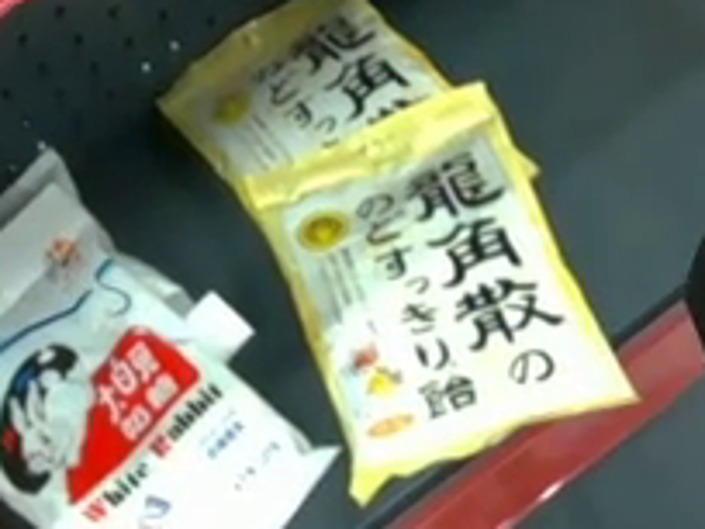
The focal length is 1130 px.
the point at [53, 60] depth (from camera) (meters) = 0.604
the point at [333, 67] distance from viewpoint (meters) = 0.638
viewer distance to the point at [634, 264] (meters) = 0.567
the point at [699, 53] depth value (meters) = 0.627
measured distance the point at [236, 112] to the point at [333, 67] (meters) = 0.058
